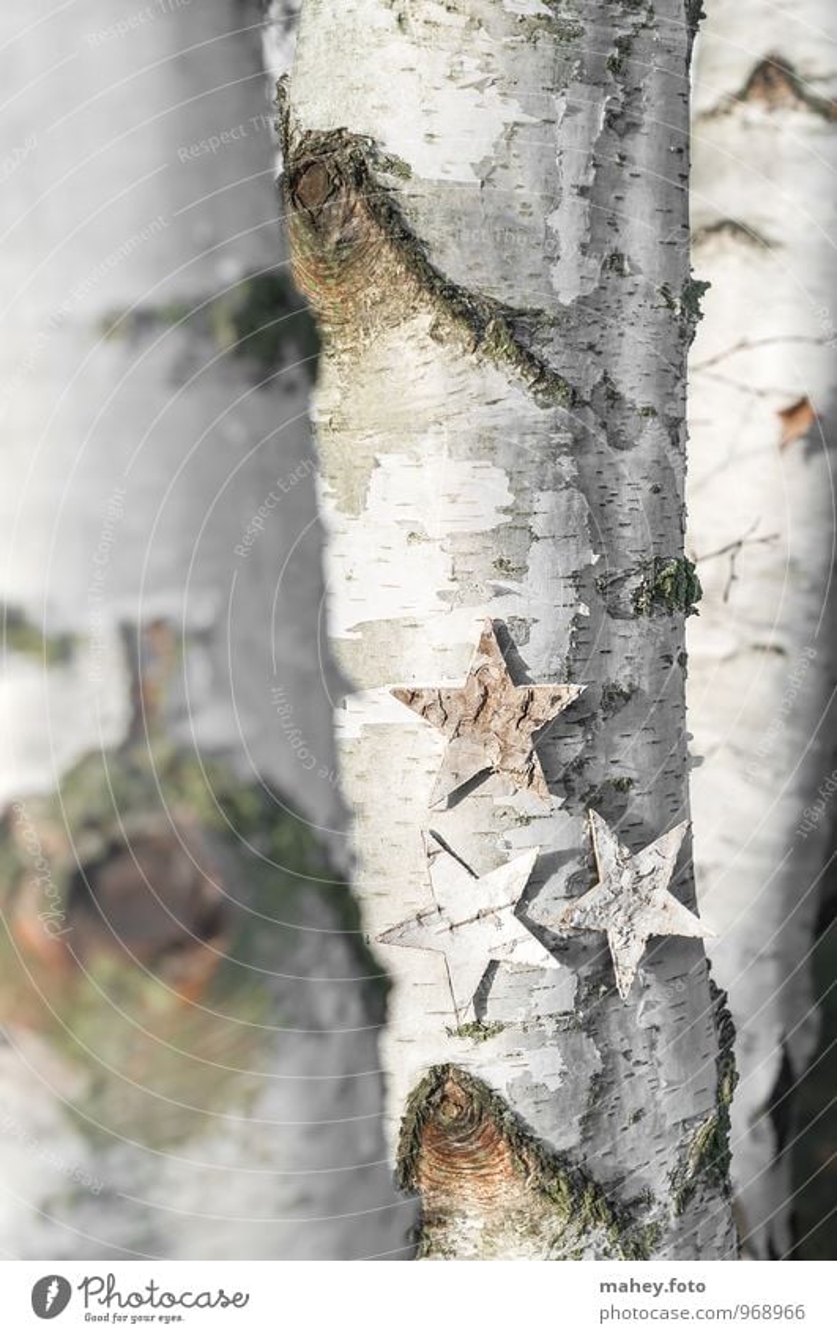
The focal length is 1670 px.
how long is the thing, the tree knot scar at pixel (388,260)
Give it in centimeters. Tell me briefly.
It's about 15.2 cm long.
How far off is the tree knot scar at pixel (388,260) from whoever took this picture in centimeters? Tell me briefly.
68.7 cm.
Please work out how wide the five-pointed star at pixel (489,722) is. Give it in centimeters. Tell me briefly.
The five-pointed star at pixel (489,722): about 7.5 cm.
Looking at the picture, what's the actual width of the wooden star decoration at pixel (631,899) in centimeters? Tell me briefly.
Approximately 7.2 cm.
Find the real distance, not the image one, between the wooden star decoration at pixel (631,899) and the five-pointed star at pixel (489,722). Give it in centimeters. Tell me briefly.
The distance is about 10.5 cm.
